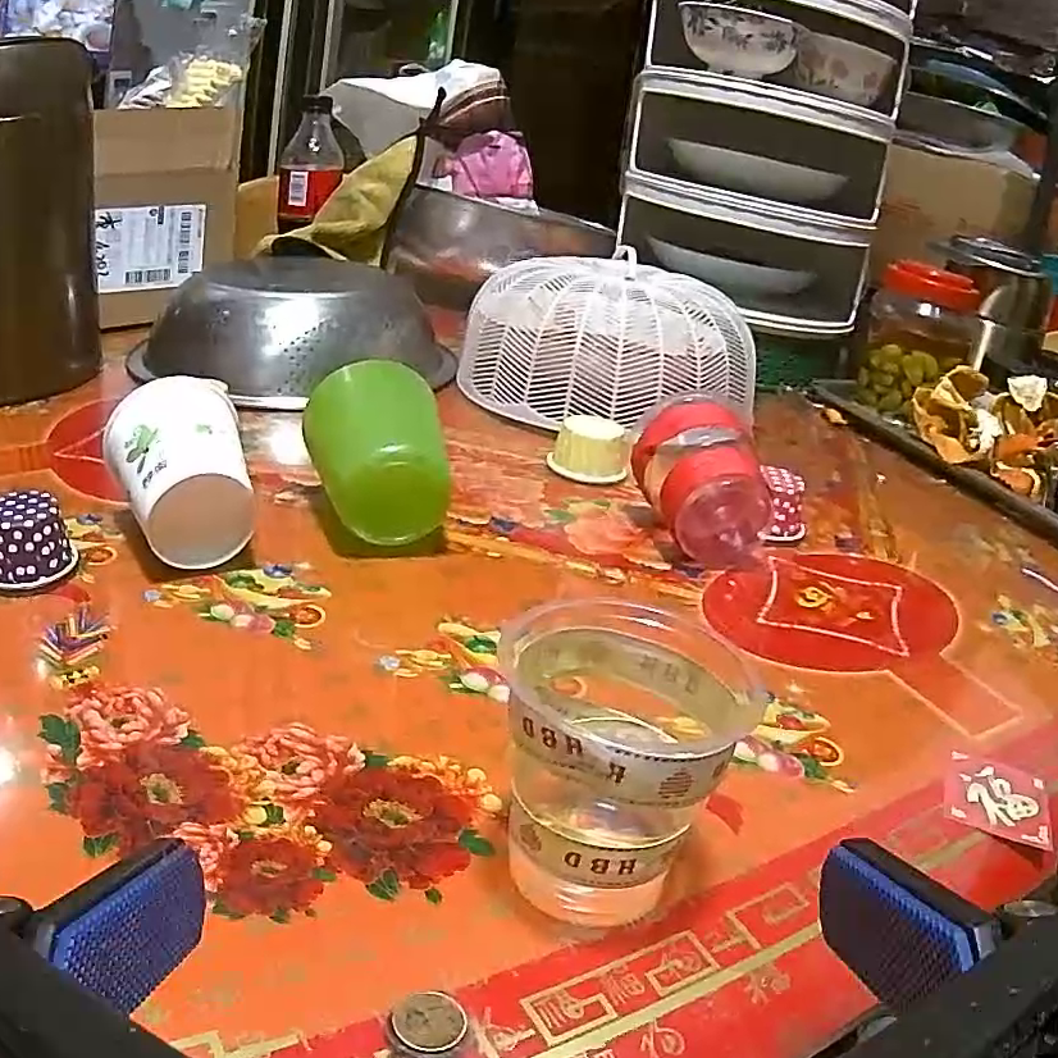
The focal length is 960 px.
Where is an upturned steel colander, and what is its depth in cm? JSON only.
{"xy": [293, 331], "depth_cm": 60.4}
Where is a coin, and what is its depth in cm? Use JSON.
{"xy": [427, 1022], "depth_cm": 22.9}
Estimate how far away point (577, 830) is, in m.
0.25
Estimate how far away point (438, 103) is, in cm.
76.8
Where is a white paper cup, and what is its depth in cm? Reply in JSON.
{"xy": [179, 470], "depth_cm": 38.0}
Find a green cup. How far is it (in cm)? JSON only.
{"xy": [379, 451], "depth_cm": 42.1}
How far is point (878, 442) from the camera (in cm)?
70.2
